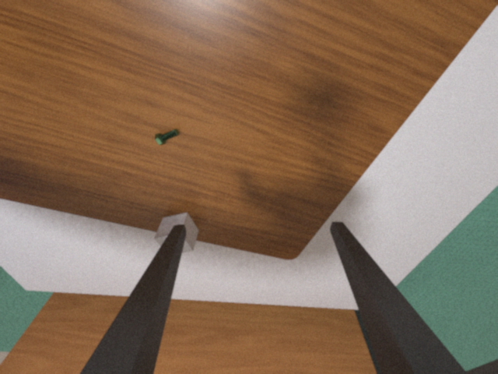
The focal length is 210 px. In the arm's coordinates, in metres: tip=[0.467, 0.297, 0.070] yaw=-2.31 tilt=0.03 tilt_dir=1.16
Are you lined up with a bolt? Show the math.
Bolt: pixel (166, 136)
Spot straight below the gripper: (255, 132)
Error right in the image ≈ -0.103 m
Error up in the image ≈ -0.002 m
Image right, in the arm's axes = (cos(yaw), sin(yaw)) = (cos(-2.31), sin(-2.31)) = (-0.674, -0.739)
Image up, in the arm's axes = (-sin(yaw), cos(yaw)) = (0.739, -0.674)
Move = error right · image right + error up · image up = -0.103 · (-0.674, -0.739) + (-0.002) · (0.739, -0.674) = (0.068, 0.077) m
Goal = tip + move = (0.467, 0.297) + (0.068, 0.077) = (0.535, 0.374) m
Distance to move = √(0.068² + 0.077²) = 0.103 m
Lined up (within 0.02 m)? 0.103 ≥ 0.02, so no
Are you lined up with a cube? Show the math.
Cube: pixel (174, 220)
Spot straight below the gripper: (255, 132)
Error right in the image ≈ -0.120 m
Error up in the image ≈ -0.134 m
Image right, in the arm's axes = (cos(yaw), sin(yaw)) = (cos(-2.31), sin(-2.31)) = (-0.674, -0.739)
Image up, in the arm's axes = (-sin(yaw), cos(yaw)) = (0.739, -0.674)
Move = error right · image right + error up · image up = -0.120 · (-0.674, -0.739) + (-0.134) · (0.739, -0.674) = (-0.018, 0.179) m
Goal = tip + move = (0.467, 0.297) + (-0.018, 0.179) = (0.449, 0.476) m
Distance to move = √((-0.018)² + 0.179²) = 0.180 m
Lined up (within 0.02 m)? 0.180 ≥ 0.02, so no
